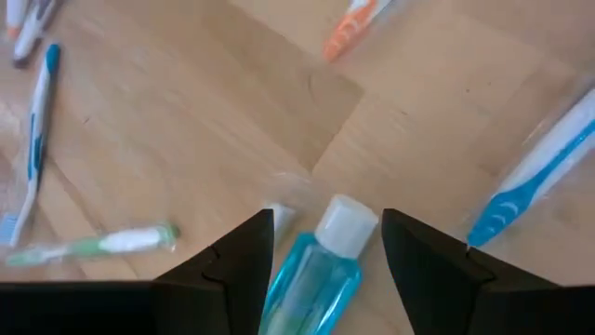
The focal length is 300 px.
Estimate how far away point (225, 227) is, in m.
0.174
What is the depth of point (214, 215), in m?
0.177
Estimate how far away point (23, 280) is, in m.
0.285
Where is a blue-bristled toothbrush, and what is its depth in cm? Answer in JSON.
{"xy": [564, 145], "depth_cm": 10.1}
